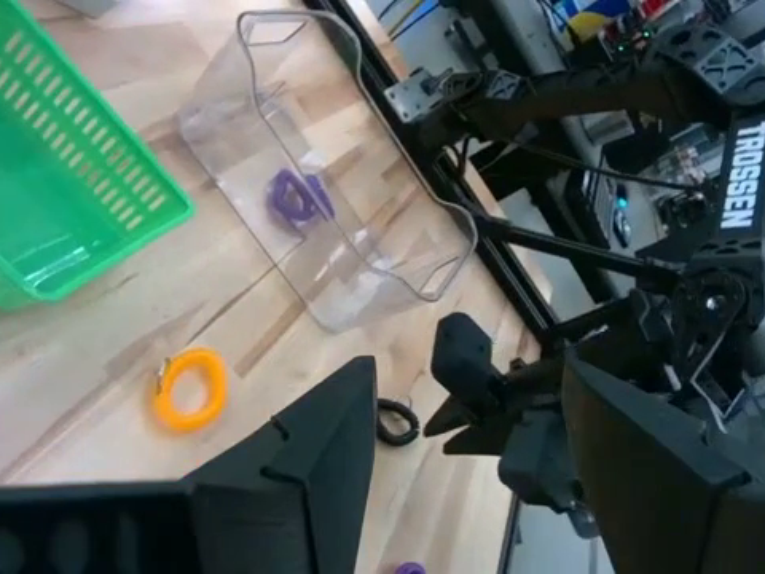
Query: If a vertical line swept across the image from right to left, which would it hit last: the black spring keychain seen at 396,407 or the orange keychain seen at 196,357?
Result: The orange keychain
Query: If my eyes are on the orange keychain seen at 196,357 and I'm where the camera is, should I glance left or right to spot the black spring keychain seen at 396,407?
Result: Right
